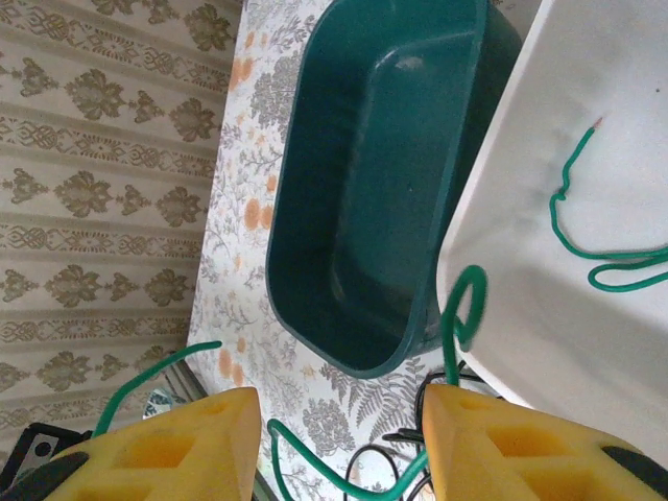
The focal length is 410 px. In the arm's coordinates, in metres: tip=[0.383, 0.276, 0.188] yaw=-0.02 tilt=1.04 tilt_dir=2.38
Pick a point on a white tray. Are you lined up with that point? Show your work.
White tray: pixel (571, 350)
Going straight down, the gripper lands at: (608, 358)
Offset right in the image ≈ -0.015 m
Offset up in the image ≈ 0.004 m
Image right, in the arm's axes = (cos(yaw), sin(yaw)) = (cos(-0.02), sin(-0.02)) = (1.000, -0.020)
Image up, in the arm's axes = (-sin(yaw), cos(yaw)) = (0.020, 1.000)
Move = offset right × image right + offset up × image up = -0.015 × (1.000, -0.020) + 0.004 × (0.020, 1.000) = (-0.015, 0.004) m
Goal = tip + move = (0.383, 0.276) + (-0.015, 0.004) = (0.368, 0.280) m
Distance to move = √((-0.015)² + 0.004²) = 0.016 m
Lined up (within 0.02 m)? 0.016 < 0.02, so yes
